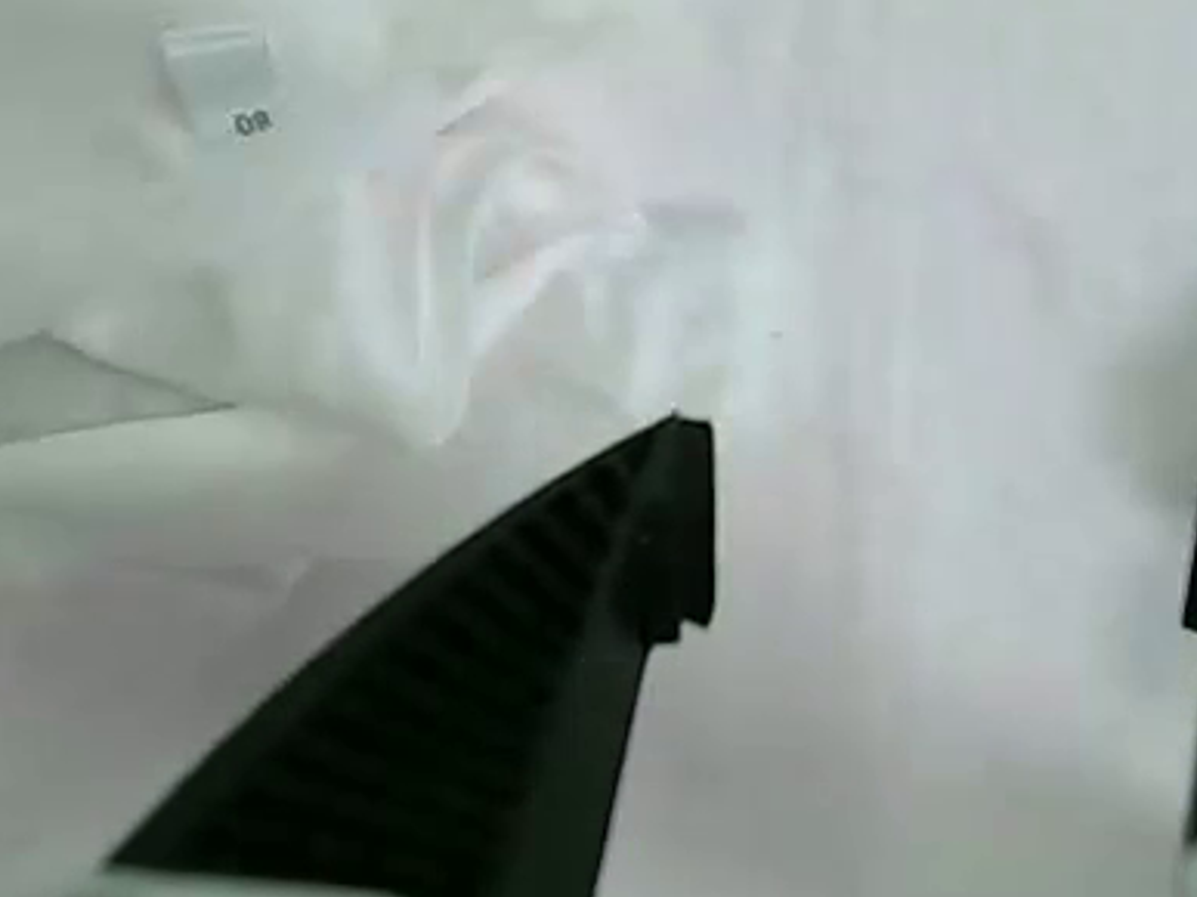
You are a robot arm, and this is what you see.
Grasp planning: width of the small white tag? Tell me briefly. The width of the small white tag is 0.013 meters.
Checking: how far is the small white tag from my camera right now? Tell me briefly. The camera sees the small white tag at a depth of 0.188 meters.
